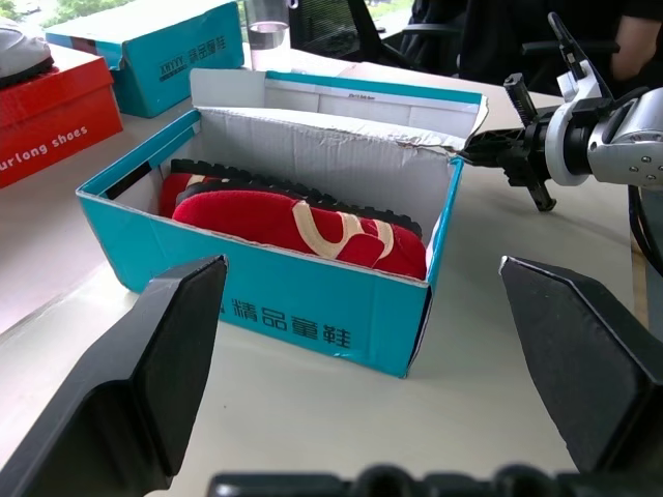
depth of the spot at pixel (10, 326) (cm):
26.1
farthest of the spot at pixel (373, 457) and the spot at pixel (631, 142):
spot at pixel (631, 142)
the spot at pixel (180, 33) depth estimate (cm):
50.6
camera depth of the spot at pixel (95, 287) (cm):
28.5
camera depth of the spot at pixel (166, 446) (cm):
6.6
